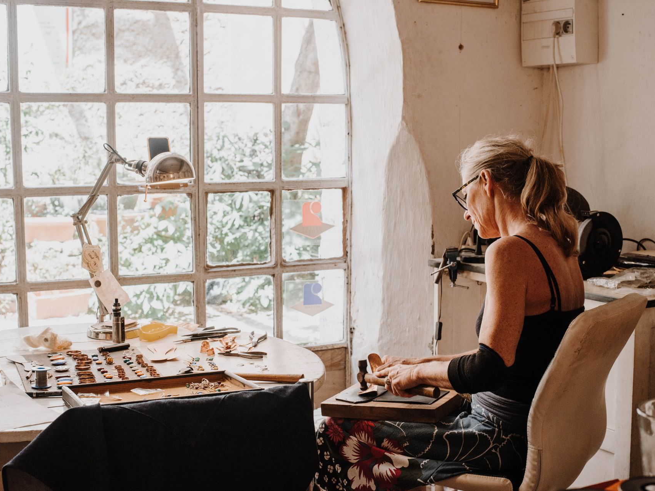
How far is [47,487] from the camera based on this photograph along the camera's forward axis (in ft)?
4.34

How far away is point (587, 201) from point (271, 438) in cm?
242

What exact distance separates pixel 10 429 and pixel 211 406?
1.98ft

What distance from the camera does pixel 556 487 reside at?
72.1 inches

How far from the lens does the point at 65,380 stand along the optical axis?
208 centimetres

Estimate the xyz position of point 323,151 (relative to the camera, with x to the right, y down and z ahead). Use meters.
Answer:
(-0.02, -0.51, 3.75)

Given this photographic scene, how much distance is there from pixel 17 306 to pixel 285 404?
2191 mm

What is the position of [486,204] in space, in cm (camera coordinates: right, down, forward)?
(48, -12, 208)

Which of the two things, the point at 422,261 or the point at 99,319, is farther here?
the point at 422,261

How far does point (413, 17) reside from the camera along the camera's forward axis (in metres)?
3.33

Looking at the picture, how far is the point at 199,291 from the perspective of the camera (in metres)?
3.55

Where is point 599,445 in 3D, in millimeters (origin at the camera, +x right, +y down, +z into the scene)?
(783, 577, 1983)

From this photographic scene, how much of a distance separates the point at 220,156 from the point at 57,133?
0.78 metres

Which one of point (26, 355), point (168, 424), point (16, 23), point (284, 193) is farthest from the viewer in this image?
point (284, 193)

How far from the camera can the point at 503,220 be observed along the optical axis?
207 centimetres

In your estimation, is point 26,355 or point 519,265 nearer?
point 519,265

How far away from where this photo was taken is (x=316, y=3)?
11.9ft

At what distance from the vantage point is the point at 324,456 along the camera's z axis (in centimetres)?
206

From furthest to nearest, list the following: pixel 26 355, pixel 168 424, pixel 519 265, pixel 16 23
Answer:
1. pixel 16 23
2. pixel 26 355
3. pixel 519 265
4. pixel 168 424

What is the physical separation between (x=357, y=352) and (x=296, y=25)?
180cm

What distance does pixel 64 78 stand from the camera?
321 centimetres

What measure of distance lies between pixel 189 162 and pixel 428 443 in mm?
1380

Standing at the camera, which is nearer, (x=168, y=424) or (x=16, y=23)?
(x=168, y=424)
